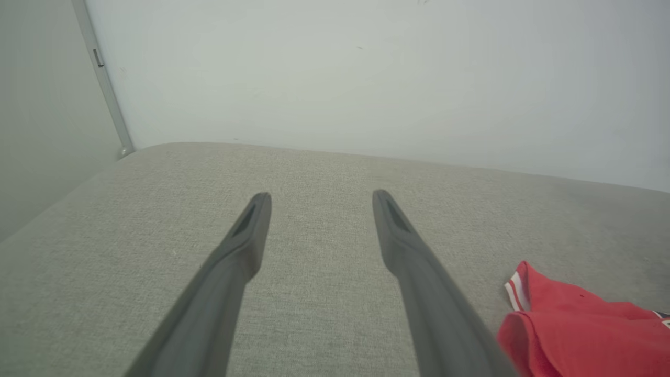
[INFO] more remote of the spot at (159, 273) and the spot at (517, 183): The spot at (517, 183)
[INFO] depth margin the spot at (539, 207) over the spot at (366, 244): 8.9 centimeters
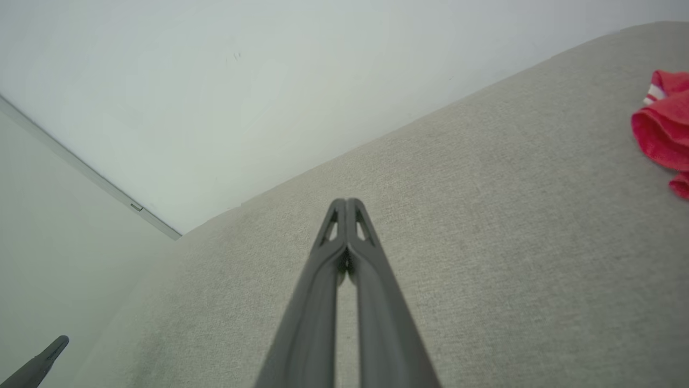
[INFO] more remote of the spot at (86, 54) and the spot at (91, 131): The spot at (91, 131)
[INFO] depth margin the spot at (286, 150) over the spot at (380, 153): 29.9 centimeters
